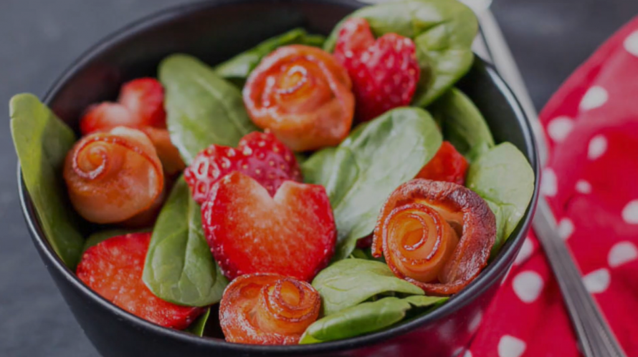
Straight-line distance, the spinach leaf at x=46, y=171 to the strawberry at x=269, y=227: 62 mm.
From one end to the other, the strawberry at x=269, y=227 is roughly 35 mm.
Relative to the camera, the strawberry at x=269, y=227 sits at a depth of 275 mm.
